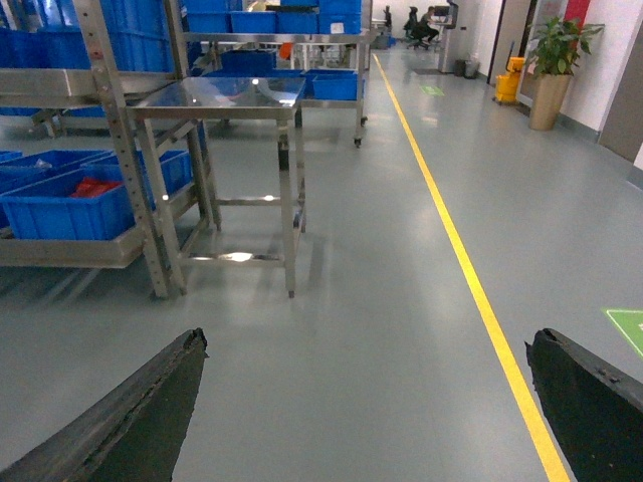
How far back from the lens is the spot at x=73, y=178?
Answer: Around 1.69 m
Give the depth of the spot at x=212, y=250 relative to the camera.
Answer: Around 2.05 m
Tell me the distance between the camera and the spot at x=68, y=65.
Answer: Around 1.53 m
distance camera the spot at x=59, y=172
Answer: Around 1.80 m
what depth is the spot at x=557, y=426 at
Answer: Around 0.09 m
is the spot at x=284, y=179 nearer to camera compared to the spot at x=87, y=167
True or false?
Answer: True
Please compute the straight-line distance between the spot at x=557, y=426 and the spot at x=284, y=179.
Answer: Around 1.37 m
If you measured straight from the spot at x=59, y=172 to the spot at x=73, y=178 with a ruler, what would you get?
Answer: Around 0.18 m
